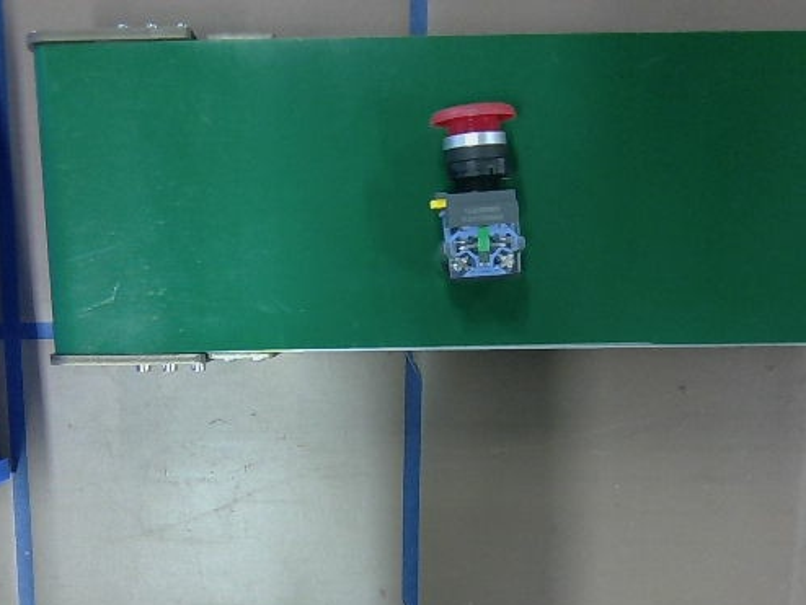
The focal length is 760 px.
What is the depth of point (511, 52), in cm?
36.4
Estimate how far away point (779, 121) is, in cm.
37.0
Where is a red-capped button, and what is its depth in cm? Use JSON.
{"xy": [465, 118], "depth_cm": 36.3}
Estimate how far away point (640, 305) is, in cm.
38.0
